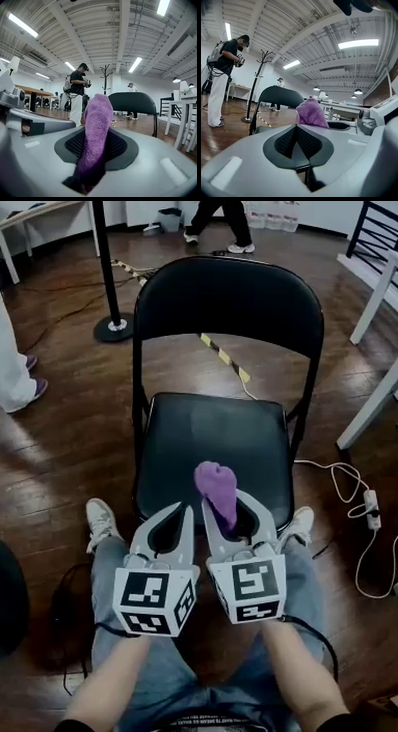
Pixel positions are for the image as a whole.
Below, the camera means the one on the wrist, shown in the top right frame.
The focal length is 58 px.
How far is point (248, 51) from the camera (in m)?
2.143
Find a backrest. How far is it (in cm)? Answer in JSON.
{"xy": [279, 96], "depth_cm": 51.9}
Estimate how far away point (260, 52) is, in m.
2.511
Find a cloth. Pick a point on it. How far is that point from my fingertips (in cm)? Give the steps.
Where the fingertips would meet: at (298, 123), depth ≈ 11.0 cm
Cloth: at (311, 113), depth ≈ 12.0 cm
Ahead = object depth - fingertip depth = 12.0 - 11.0 = 1.0 cm
Right of the fingertips ≈ 3.0 cm
Down from the fingertips ≈ -1.7 cm
Total distance = √(ahead² + right² + down²) = √(1.0² + 3.0² + (-1.7)²) = 3.6 cm
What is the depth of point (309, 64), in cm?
316.3
